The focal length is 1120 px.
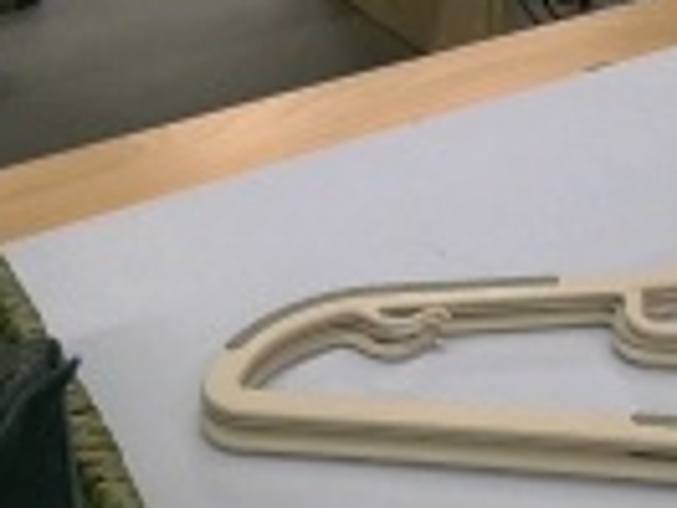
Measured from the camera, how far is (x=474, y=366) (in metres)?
0.380

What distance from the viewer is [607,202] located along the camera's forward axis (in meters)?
0.463

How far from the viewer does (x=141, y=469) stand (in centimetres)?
34.8

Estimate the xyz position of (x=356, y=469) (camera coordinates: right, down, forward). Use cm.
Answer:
(0.6, 6.7, 34.2)

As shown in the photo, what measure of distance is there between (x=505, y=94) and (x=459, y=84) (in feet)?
0.086

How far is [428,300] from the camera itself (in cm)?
40.1

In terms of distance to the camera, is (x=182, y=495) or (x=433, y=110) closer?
(x=182, y=495)

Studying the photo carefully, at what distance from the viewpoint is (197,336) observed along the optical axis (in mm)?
401

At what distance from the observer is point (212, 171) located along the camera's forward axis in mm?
535

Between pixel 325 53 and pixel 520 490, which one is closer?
pixel 520 490

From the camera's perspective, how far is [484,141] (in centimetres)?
51.1

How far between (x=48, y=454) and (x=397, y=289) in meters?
0.322

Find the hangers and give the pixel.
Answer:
[664,433]

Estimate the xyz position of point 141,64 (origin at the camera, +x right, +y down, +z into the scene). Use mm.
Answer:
(-337, -329, 2021)

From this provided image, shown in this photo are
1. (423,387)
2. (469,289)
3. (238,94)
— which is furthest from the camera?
(238,94)

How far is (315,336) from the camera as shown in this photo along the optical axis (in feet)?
1.294

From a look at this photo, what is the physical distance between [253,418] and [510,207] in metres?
0.165

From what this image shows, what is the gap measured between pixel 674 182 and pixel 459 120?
107 mm
